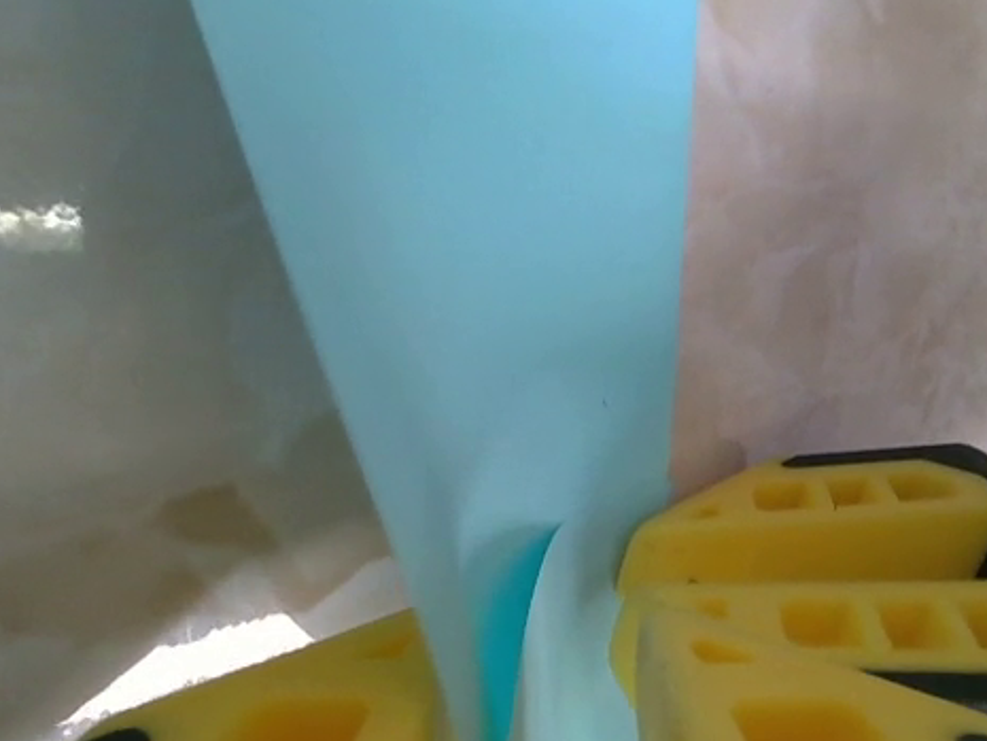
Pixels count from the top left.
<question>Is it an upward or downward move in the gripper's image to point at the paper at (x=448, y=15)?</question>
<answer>up</answer>
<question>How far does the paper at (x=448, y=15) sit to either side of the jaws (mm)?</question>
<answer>left 13 millimetres</answer>
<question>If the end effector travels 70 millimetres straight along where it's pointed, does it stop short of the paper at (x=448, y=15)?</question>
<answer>nope</answer>
